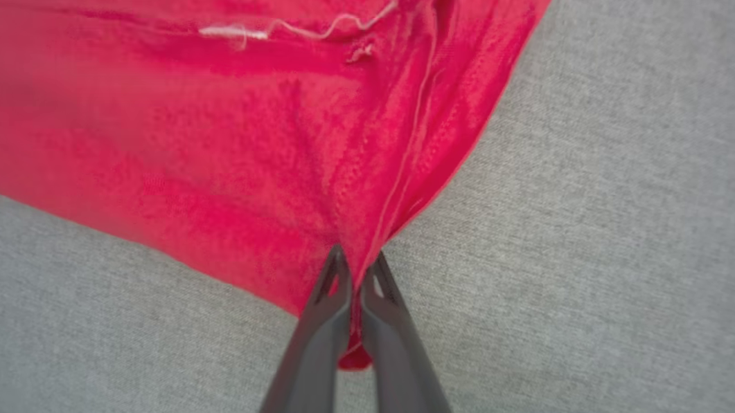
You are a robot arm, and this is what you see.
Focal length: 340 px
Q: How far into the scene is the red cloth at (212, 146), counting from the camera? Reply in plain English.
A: The distance from the camera to the red cloth at (212, 146) is 11.8 cm.
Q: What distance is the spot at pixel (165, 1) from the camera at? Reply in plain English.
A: The spot at pixel (165, 1) appears at a camera distance of 12.9 cm.
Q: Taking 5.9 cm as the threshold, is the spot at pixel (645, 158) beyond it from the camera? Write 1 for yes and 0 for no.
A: 1
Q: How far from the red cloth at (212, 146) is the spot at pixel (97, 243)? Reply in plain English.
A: Going straight from the spot at pixel (97, 243) to the red cloth at (212, 146) covers 7.3 cm.
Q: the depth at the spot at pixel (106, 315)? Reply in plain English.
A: In camera coordinates, the spot at pixel (106, 315) has a depth of 13.5 cm.
